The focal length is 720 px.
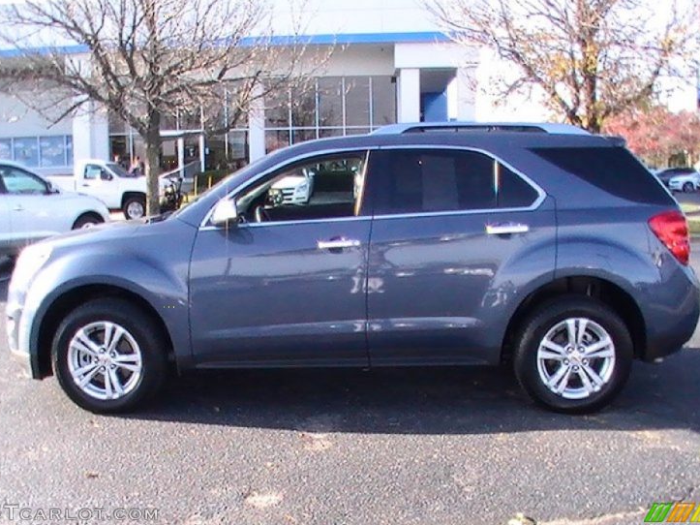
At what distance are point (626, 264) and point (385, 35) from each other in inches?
974

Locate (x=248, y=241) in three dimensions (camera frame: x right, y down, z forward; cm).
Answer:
(-67, -14, 473)

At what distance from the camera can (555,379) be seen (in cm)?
475

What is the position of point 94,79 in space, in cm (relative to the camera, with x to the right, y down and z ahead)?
(-498, -356, 1402)

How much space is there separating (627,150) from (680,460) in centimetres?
211

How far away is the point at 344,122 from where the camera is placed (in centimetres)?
3106

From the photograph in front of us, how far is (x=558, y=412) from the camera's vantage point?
4802 mm

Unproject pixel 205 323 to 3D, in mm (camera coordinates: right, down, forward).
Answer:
(-943, 395, 4708)

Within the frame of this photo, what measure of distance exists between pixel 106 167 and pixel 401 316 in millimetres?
19266

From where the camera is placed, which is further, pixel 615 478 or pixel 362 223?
pixel 362 223

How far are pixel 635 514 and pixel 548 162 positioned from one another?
235cm

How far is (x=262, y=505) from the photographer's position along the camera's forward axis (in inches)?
143

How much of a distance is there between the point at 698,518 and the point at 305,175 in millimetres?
3194

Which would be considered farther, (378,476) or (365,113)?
(365,113)

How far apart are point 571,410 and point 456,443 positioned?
913 mm

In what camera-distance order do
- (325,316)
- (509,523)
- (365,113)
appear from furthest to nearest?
(365,113) → (325,316) → (509,523)

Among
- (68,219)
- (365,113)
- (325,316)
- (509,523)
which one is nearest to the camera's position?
(509,523)

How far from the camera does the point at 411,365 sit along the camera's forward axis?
15.9ft

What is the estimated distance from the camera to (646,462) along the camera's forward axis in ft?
13.4

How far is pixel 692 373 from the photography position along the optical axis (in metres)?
5.69

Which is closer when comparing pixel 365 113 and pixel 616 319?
pixel 616 319

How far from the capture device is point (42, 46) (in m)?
16.0

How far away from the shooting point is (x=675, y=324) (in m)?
4.75
